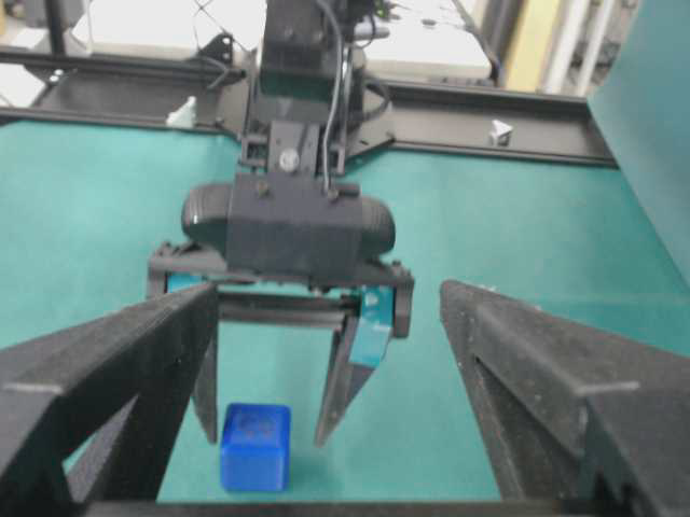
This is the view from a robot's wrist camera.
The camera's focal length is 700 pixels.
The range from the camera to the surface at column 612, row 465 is 8.5 cm.
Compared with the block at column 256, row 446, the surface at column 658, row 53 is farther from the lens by 35.0 cm.
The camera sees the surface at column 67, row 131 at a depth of 70.9 cm.
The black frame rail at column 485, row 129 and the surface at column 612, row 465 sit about 76.7 cm from each other.
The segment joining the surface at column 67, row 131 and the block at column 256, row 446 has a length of 46.7 cm.
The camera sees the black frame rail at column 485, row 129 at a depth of 81.7 cm.
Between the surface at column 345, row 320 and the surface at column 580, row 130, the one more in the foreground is the surface at column 345, row 320.
